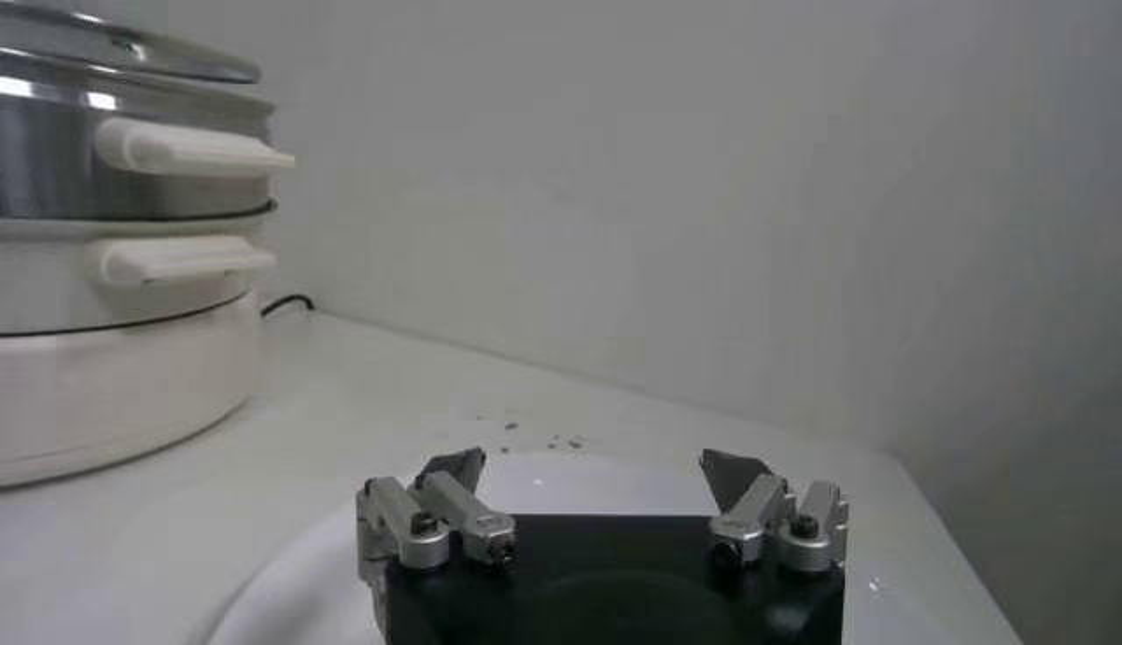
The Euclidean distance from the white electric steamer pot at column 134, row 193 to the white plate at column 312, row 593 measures 22.1 cm.
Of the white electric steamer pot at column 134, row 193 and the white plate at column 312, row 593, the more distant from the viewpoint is the white electric steamer pot.
